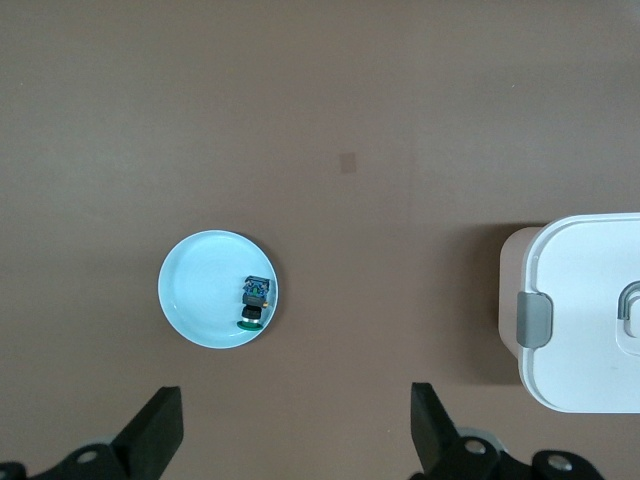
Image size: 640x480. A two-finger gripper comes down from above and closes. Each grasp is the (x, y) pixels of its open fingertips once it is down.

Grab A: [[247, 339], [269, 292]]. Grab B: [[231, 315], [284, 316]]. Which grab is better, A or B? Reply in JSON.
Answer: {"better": "B", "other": "too_narrow"}

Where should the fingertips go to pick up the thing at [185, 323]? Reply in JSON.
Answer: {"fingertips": [[238, 312], [260, 340]]}

